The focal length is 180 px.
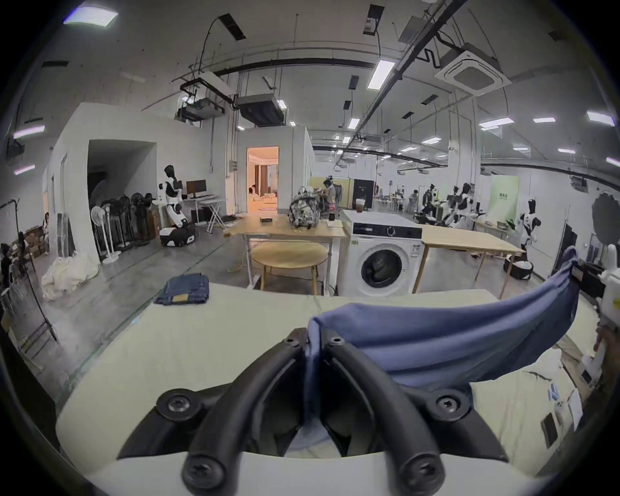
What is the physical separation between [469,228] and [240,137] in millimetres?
7306

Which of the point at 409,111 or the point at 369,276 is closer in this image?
the point at 369,276

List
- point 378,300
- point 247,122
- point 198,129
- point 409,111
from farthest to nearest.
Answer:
point 409,111
point 247,122
point 198,129
point 378,300

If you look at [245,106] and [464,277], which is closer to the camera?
[464,277]

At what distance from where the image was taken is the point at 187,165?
13.663 ft

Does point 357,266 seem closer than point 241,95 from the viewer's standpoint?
Yes

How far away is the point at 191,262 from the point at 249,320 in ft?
7.577

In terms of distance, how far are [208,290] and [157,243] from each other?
3.565 meters

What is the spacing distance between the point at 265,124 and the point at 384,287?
602.1 cm

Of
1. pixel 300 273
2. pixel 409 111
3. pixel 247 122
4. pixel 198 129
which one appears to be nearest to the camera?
pixel 300 273

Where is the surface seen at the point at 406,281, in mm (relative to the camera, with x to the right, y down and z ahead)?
(819, 284, 1417)

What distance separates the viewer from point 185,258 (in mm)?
2527

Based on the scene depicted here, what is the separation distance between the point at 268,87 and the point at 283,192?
14.896 ft

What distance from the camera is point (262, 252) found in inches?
69.65

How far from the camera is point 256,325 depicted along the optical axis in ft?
2.149

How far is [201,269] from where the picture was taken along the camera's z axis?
87.08 inches

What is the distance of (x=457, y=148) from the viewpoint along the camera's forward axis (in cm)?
434.7

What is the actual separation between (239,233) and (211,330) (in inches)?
34.68

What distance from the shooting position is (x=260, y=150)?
19.543ft

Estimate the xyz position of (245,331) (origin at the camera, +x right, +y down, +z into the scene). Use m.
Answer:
(-0.241, 0.311, 0.616)

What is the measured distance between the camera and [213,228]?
14.156 feet

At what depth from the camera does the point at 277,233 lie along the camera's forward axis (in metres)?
1.361

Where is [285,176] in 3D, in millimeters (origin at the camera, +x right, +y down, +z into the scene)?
(-812, -2380, 5750)
